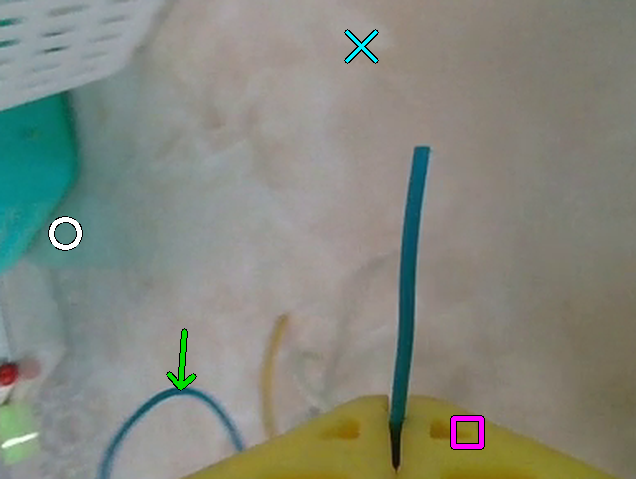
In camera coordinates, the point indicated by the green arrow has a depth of 23.0 centimeters.
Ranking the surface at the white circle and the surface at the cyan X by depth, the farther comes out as the surface at the white circle.
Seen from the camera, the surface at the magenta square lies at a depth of 7.9 centimeters.
